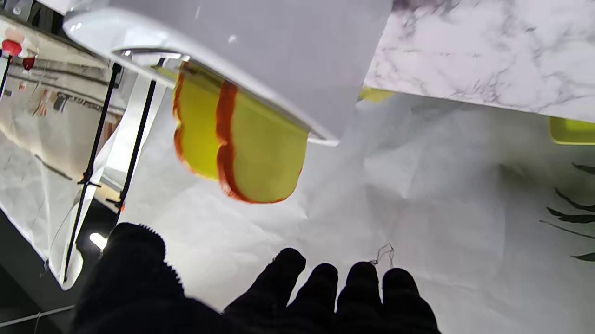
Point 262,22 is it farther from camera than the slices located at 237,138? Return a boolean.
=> False
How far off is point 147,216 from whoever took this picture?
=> 37.9 inches.
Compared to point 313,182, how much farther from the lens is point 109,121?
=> 16.6 inches.
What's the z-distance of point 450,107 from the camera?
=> 28.3 inches.
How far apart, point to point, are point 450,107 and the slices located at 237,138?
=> 29.6 inches.
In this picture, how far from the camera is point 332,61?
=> 7.6 inches.
